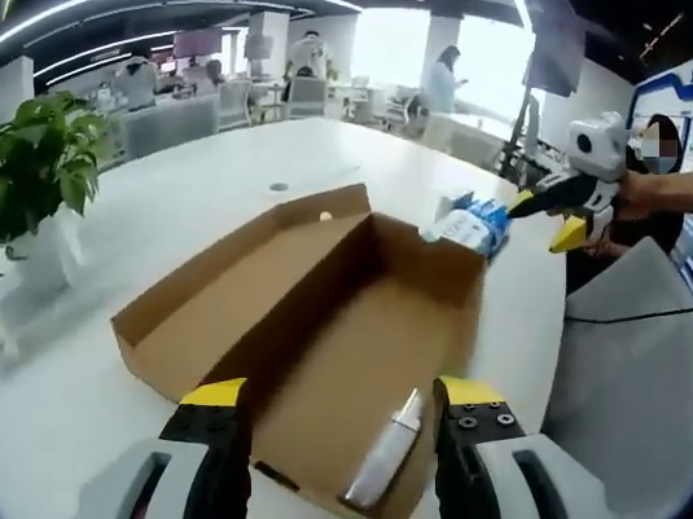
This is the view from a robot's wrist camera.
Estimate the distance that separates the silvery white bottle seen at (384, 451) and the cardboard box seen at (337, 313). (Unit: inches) ~6.6 inches
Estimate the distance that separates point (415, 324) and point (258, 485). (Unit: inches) ~9.5 inches
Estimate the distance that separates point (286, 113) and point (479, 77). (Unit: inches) ~125.3 inches
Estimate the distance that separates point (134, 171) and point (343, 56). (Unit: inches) ~196.9 inches
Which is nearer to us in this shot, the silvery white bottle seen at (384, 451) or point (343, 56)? the silvery white bottle seen at (384, 451)
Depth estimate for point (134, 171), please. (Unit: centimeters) ~61.7 centimeters
